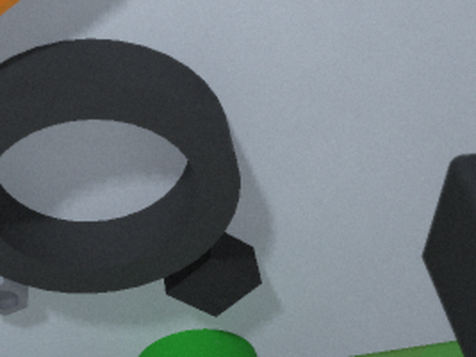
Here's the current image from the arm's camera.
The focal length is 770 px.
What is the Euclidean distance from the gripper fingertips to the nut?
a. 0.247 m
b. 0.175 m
a

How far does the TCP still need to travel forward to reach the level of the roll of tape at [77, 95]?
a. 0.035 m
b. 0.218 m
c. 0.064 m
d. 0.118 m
d

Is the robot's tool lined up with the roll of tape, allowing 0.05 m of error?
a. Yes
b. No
b

